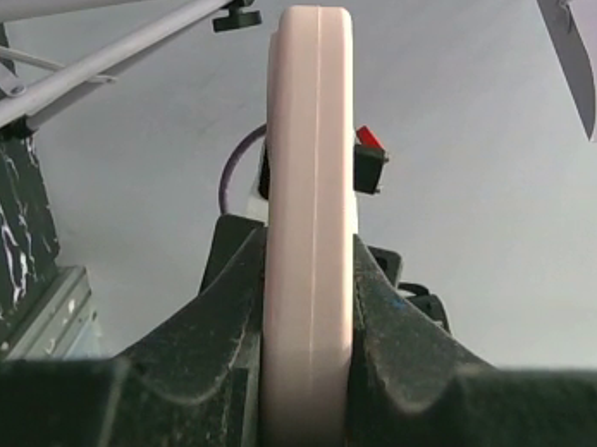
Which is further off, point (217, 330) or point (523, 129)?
point (523, 129)

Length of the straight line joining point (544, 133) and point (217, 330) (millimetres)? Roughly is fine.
The distance is about 716 mm.

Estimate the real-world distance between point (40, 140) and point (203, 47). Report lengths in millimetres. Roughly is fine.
I'd say 209 mm.

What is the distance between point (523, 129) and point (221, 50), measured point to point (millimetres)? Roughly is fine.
Somewhere around 343 mm.

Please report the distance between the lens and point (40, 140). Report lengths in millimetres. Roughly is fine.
The depth is 739 mm.

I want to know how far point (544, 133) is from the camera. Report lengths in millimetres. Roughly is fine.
Estimated at 737 mm.

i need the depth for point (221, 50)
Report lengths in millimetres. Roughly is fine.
The camera is 704 mm from point (221, 50).

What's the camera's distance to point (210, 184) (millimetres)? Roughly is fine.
It's about 767 mm away.

